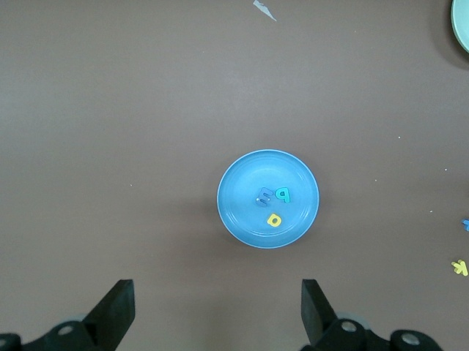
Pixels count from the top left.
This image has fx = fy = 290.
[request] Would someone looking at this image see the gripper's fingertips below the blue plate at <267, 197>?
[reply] yes
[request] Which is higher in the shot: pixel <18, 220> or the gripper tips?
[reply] pixel <18, 220>
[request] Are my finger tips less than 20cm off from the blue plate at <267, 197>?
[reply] no
